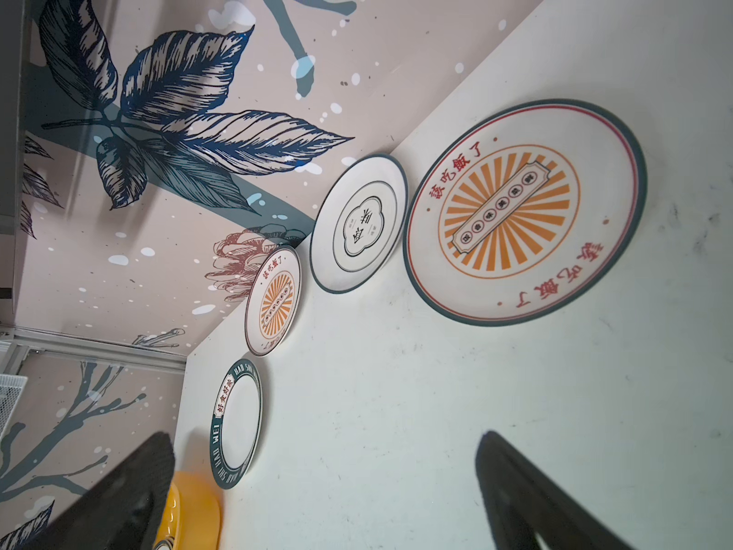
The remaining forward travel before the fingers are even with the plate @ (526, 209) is 17.7 centimeters.
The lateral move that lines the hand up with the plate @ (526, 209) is 16.4 centimeters right.
